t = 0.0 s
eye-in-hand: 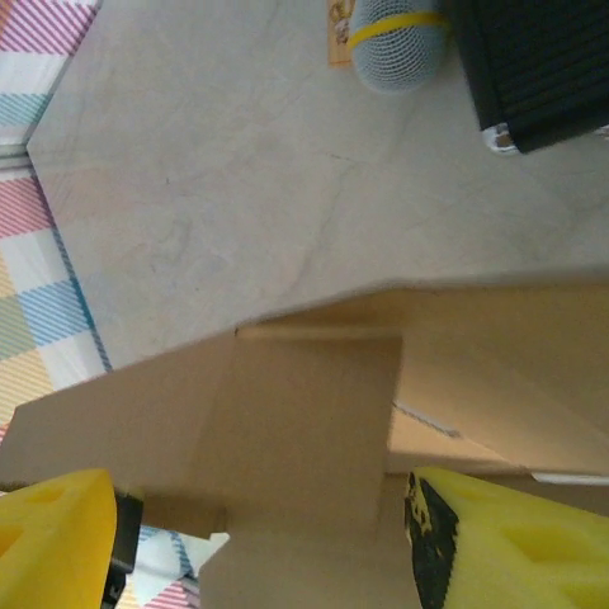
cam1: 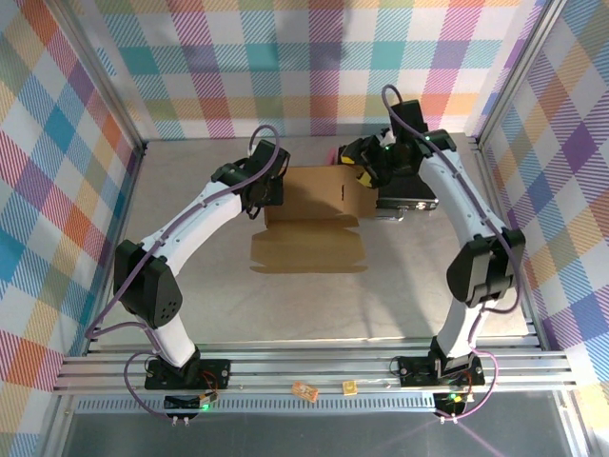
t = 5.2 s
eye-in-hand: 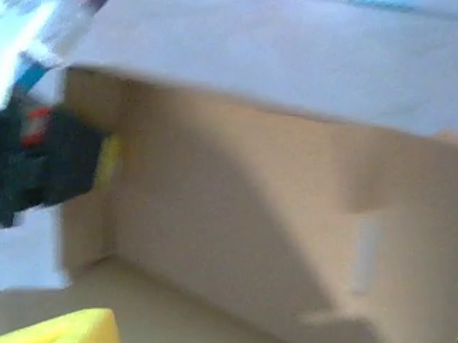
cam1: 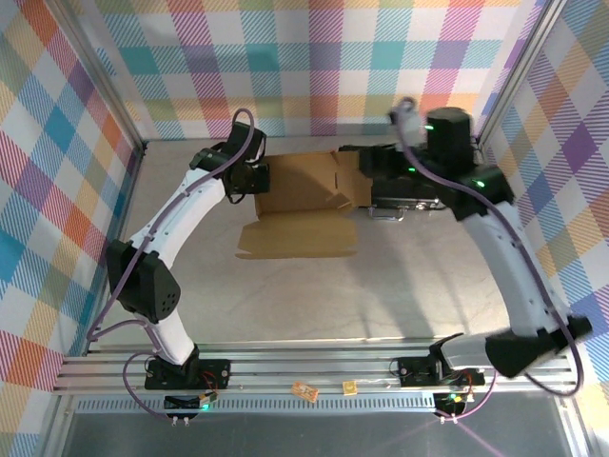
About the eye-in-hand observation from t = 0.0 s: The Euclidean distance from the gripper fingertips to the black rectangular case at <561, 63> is 7.7 in.
